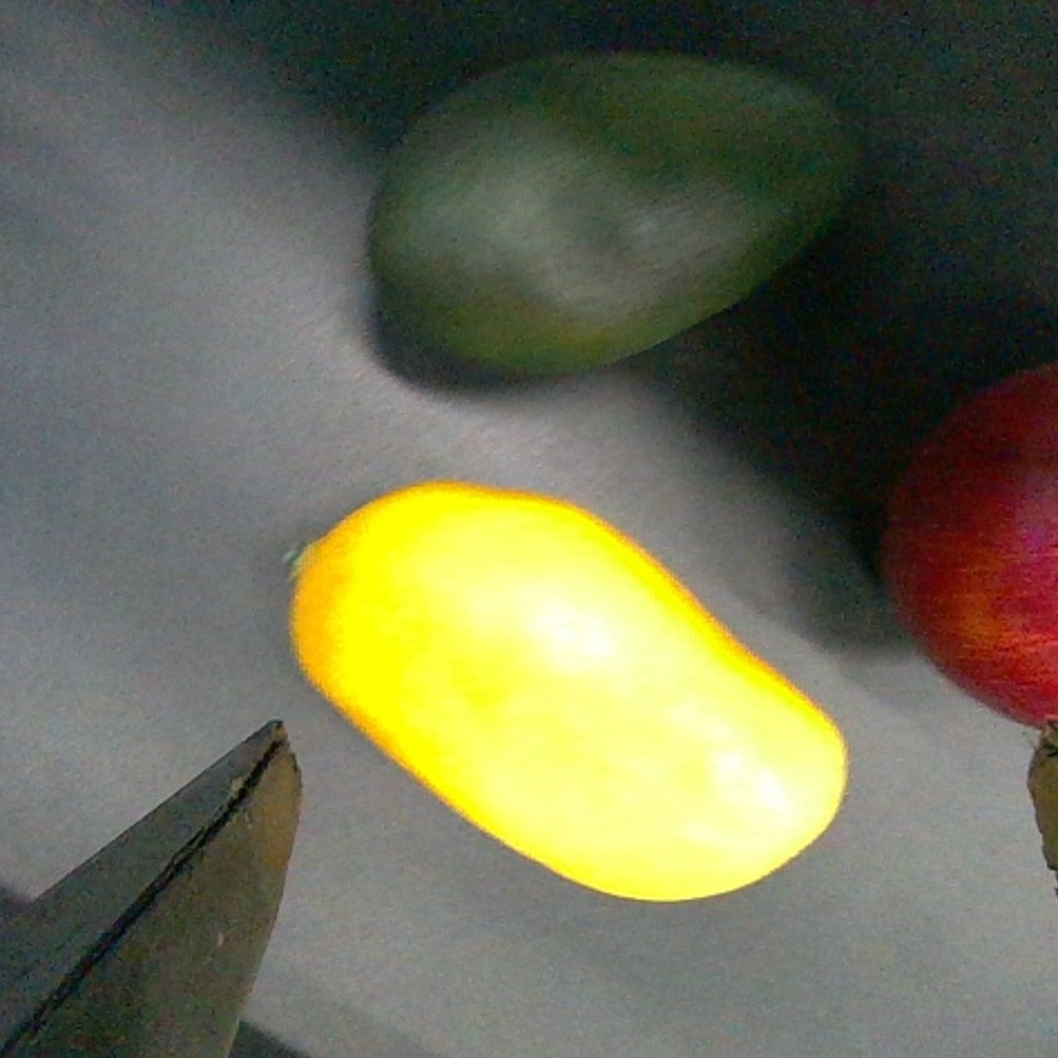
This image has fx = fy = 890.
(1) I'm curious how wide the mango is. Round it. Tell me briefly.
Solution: Around 6 centimetres across.
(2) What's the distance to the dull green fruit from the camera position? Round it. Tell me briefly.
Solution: Roughly 15 centimetres from the viewpoint.
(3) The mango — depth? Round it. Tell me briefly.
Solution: 16 centimetres or so.
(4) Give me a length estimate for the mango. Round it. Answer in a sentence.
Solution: I make the mango about 11 centimetres.
